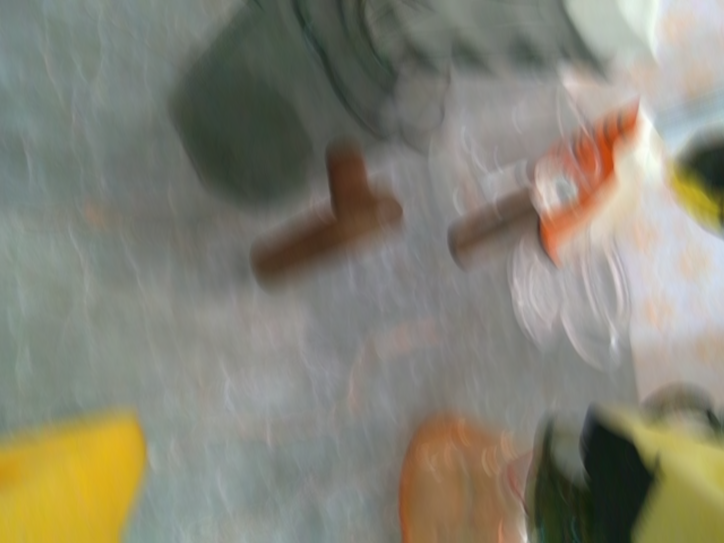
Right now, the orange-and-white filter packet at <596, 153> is thirty-six centimetres from the gripper tips.
